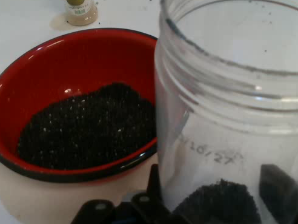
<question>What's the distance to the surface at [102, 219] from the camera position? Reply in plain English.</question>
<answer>Measured from the camera, the surface at [102, 219] is 12.1 centimetres away.</answer>
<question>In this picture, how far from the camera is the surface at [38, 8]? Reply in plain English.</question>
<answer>Looking through the camera, the surface at [38, 8] is about 47.5 centimetres away.</answer>
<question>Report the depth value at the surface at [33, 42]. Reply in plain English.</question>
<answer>The surface at [33, 42] sits 42.6 centimetres from the camera.</answer>
